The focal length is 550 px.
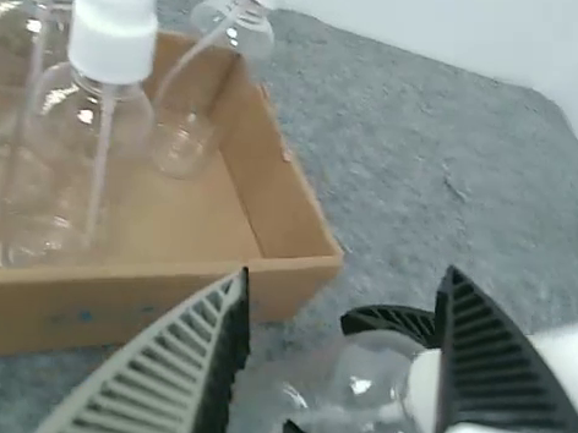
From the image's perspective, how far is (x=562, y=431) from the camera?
0.239 ft

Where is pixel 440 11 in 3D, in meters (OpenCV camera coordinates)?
(0.178, -0.242, 0.640)

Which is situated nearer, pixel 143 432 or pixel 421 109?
pixel 143 432

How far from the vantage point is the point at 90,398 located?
8.8cm

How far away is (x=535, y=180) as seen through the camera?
537mm

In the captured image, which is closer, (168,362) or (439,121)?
(168,362)

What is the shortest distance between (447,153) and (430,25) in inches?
8.95

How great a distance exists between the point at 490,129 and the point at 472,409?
53.6 cm

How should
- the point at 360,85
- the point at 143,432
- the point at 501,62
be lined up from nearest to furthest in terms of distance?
the point at 143,432 → the point at 360,85 → the point at 501,62

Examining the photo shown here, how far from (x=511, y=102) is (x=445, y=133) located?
156 millimetres

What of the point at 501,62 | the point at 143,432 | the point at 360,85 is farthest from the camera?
the point at 501,62

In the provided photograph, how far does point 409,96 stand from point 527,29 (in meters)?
0.27

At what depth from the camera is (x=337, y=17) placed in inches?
24.09

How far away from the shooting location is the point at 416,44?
2.186 feet

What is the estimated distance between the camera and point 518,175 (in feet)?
1.75

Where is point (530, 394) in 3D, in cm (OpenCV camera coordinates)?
(3.5, 2.6, 7.9)

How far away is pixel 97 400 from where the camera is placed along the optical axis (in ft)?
0.29

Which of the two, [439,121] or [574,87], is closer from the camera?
[439,121]

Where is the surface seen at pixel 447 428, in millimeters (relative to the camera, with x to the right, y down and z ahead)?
(22, 29, 76)

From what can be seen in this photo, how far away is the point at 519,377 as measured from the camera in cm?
8.3

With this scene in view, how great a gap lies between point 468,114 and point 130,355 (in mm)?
530

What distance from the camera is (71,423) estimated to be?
0.08 m

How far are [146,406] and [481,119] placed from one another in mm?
551
